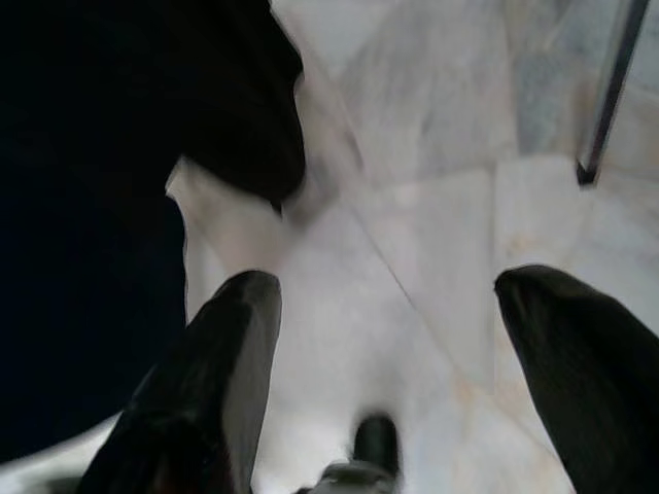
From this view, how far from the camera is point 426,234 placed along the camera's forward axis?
2.093 feet

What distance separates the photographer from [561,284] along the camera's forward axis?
8.1 cm

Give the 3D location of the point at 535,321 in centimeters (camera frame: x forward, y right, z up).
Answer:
(8.3, 4.2, -1.6)

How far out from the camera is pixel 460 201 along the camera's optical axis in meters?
0.63

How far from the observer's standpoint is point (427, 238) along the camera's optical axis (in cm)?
63.7

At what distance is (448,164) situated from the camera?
0.64 m

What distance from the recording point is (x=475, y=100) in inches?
25.19

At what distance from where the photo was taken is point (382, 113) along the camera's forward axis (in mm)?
663

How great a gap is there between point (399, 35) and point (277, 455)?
70.2 cm

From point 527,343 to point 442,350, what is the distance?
1.856ft

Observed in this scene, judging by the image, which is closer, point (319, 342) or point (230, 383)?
point (230, 383)

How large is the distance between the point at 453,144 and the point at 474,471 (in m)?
0.49

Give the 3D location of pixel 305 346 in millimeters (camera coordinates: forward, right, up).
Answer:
(656, -39, -165)

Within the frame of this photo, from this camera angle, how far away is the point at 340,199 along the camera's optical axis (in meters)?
0.66

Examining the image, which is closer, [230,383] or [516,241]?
[230,383]

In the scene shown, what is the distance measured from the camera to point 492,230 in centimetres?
62.2

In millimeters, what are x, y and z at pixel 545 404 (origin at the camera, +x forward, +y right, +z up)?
(82, 43, -32)

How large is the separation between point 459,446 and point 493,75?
56.4 centimetres

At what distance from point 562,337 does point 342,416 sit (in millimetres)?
617

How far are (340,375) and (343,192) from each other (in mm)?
287

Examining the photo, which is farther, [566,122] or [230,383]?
[566,122]
